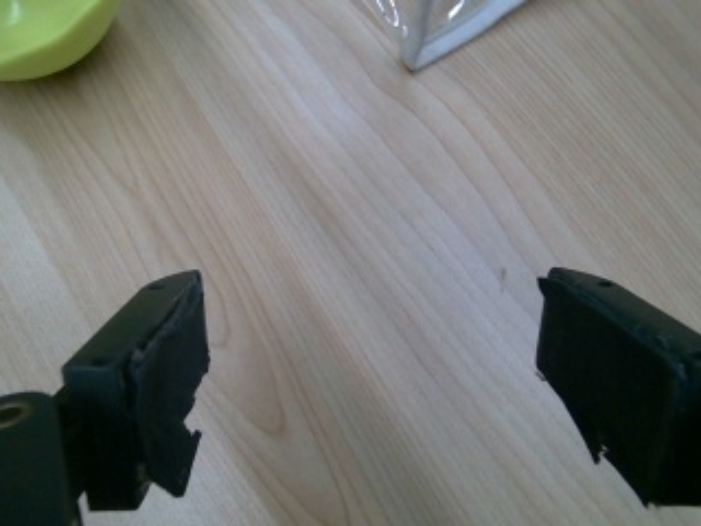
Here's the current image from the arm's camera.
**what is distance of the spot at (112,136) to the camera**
183 millimeters

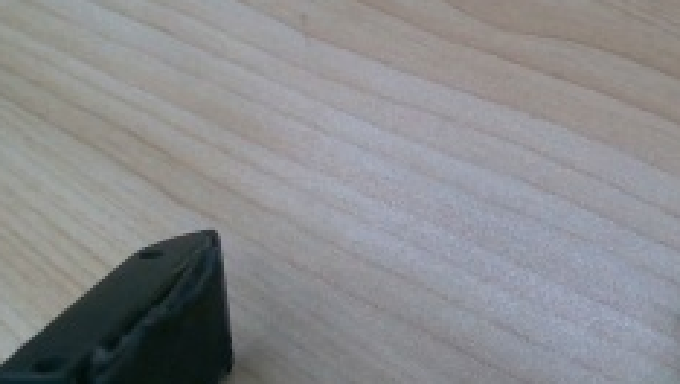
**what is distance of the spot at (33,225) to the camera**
122 millimeters

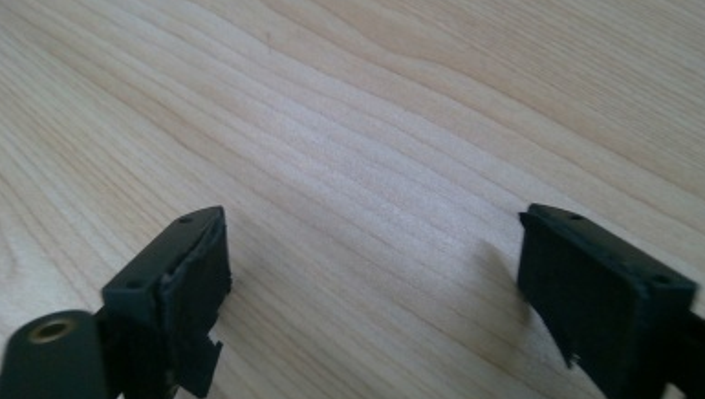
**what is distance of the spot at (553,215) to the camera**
84 millimeters

